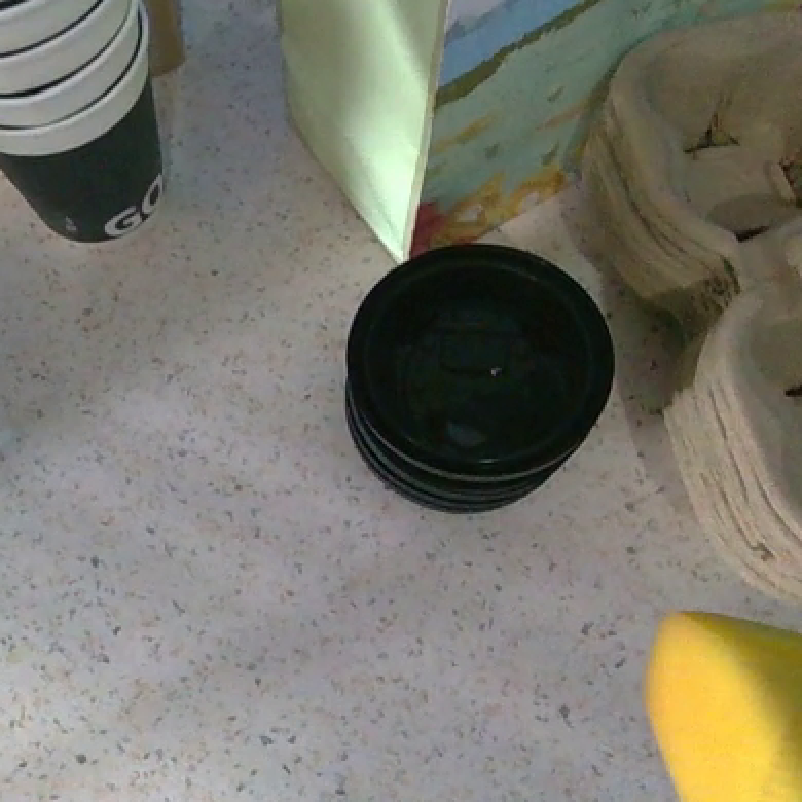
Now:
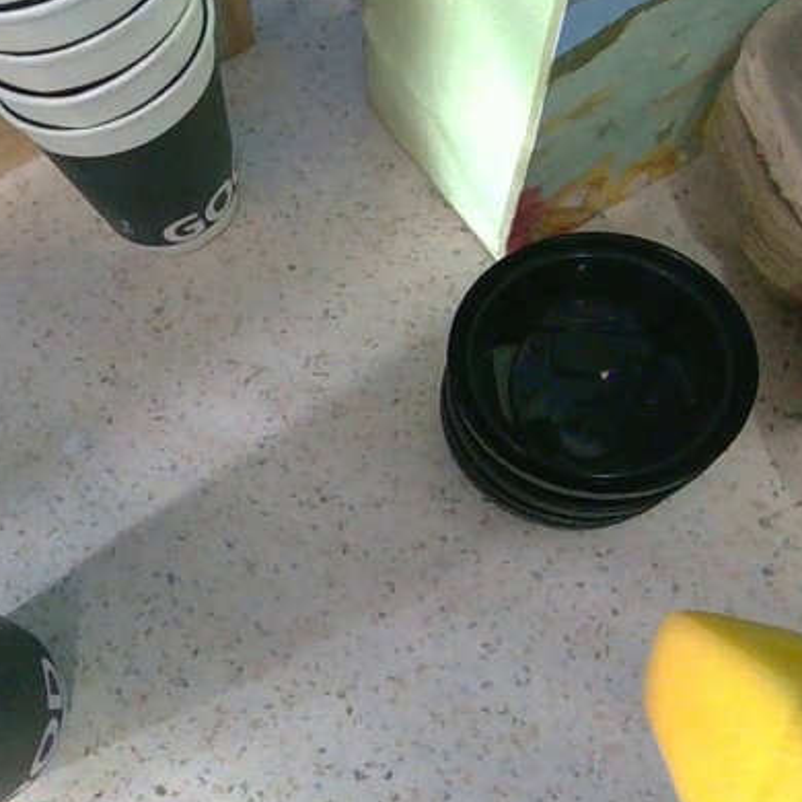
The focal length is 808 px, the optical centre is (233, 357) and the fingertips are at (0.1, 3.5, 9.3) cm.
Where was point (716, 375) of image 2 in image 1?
[580, 371]
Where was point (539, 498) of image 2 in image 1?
[431, 484]
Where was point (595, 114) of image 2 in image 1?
[481, 138]
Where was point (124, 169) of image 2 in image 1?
[62, 168]
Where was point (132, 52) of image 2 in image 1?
[74, 61]
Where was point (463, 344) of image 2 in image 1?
[361, 344]
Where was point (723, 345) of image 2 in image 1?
[585, 344]
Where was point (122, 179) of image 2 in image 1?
[60, 178]
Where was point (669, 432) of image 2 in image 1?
[539, 423]
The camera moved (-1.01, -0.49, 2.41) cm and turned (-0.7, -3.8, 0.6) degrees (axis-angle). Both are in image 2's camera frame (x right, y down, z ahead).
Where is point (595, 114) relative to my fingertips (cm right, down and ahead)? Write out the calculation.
In image 1: (481, 138)
Lens distortion: small
Without the rotation = (481, 138) rotated by (0.7, 3.8, -0.6) degrees = (539, 119)
Parallax in x = 539 − 595 = -56 px
Pixels from centre = 539 − 233 = 306 px
Depth = (focal length × move right − pixels from centre × move ahead) ÷ parallax = (808 × (-1.01) − 306 × 2.41) ÷ (-56) = (-816.08 − 737.46) ÷ (-56) = -1553.54 ÷ (-56) = 27.7 cm
Right of the camera = (x − centre x) × depth ÷ focal length = (595 − 233) × 27.7 ÷ 808 = 12.4 cm
Down from the camera = (y − centre y) × depth ÷ focal length = (114 − 357) × 27.7 ÷ 808 = -8.3 cm
From the fingertips = (right, down, depth) − fingertips = (12.4, -8.3, 27.7) − (0.1, 3.5, 9.3) = (12.3, -11.8, 18.4) cm
If I closed now, would that point be between the fingertips? no
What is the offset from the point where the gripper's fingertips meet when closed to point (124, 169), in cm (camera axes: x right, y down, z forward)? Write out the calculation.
In image 1: (62, 168)
Lens distortion: small
Without the rotation = (62, 168) rotated by (0.7, 3.8, -0.6) degrees = (115, 161)
Parallax in x = 115 − 124 = -9 px, too small to triangulate
Depth by eye ≈ 30.0 cm
Right of the camera = (x − centre x) × depth ÷ focal length = (124 − 233) × 30.0 ÷ 808 = -4.0 cm
Down from the camera = (y − centre y) × depth ÷ focal length = (169 − 357) × 30.0 ÷ 808 = -7.0 cm
From the fingertips = (right, down, depth) − fingertips = (-4.0, -7.0, 30.0) − (0.1, 3.5, 9.3) = (-4.1, -10.5, 20.7) cm
If I closed now, would that point be between the fingertips? no
